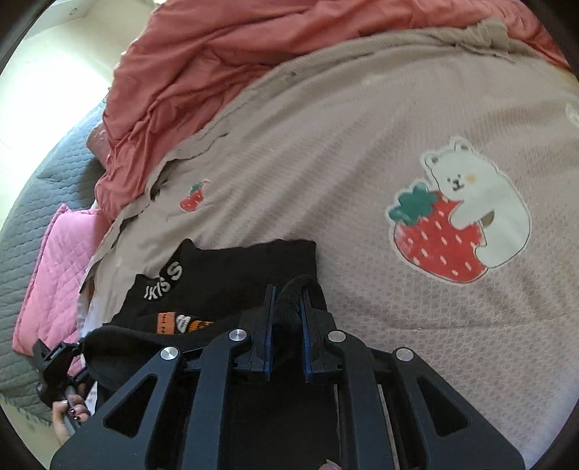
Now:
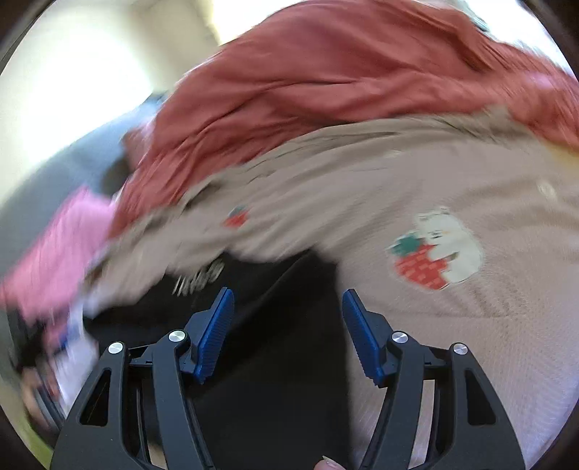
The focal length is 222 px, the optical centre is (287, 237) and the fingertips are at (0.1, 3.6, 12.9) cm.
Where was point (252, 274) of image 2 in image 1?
[213, 265]
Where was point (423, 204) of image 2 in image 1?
[428, 138]
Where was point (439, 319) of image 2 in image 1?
[472, 332]
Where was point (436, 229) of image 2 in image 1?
[457, 174]
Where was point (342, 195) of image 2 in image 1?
[312, 140]
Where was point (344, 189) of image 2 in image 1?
[313, 132]
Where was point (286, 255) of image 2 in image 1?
[249, 235]
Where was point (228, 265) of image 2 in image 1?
[188, 260]
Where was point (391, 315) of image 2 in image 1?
[400, 328]
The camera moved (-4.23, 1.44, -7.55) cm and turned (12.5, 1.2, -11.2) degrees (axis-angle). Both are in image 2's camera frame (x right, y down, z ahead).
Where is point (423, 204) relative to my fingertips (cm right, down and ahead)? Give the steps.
Same point in image 1: (428, 138)
Lens distortion: too large to triangulate
Estimated depth ~ 22.2 cm
Right of the camera ~ 15.8 cm
Down from the camera ~ -3.8 cm
Offset = (right, down, depth) - fingertips = (15.8, -3.8, 22.2) - (0.1, 3.6, 12.9) = (15.7, -7.4, 9.3) cm
If I closed now, would that point be between the fingertips? no
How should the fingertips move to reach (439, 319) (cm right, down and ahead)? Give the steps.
Same point in image 1: (472, 332)
Lens distortion: too large to triangulate
Estimated depth ~ 13.9 cm
Right of the camera ~ 12.2 cm
Down from the camera ~ 6.6 cm
Offset = (right, down, depth) - fingertips = (12.2, 6.6, 13.9) - (0.1, 3.6, 12.9) = (12.1, 3.0, 1.0) cm
If I closed now, would that point be between the fingertips? no
